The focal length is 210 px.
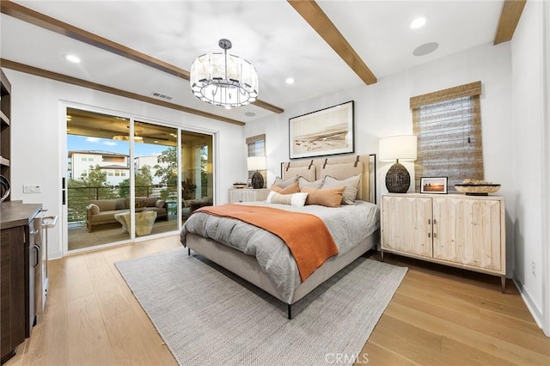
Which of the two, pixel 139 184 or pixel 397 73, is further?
pixel 139 184

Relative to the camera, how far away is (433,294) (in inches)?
79.3

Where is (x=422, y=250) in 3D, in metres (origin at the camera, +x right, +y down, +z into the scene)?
(1.74, 0.80, 2.48)

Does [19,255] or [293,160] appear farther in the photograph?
[293,160]

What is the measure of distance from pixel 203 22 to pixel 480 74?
321 cm

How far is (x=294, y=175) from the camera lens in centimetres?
421

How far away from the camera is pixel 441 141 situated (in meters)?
2.75

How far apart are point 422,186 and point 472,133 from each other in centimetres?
81

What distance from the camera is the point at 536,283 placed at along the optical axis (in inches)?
65.7

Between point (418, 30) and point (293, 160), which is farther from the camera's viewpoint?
point (293, 160)

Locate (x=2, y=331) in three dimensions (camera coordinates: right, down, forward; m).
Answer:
(-1.63, 0.89, 1.25)

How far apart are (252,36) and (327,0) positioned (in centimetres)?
84

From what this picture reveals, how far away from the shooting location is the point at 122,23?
2.09 meters

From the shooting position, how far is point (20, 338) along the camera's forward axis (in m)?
1.35

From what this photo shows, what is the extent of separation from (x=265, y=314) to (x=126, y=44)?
3191 millimetres

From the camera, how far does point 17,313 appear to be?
1.34 m

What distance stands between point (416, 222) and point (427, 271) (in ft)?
1.94

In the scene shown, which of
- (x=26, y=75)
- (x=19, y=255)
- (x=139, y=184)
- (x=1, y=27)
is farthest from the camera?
(x=139, y=184)

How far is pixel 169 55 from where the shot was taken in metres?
2.62

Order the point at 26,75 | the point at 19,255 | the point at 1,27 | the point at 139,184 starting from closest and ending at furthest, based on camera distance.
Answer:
1. the point at 19,255
2. the point at 1,27
3. the point at 26,75
4. the point at 139,184

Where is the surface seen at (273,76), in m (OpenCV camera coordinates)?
(-0.02, -1.64, 3.24)

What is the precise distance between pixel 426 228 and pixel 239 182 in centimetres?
420

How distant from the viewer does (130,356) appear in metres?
1.33
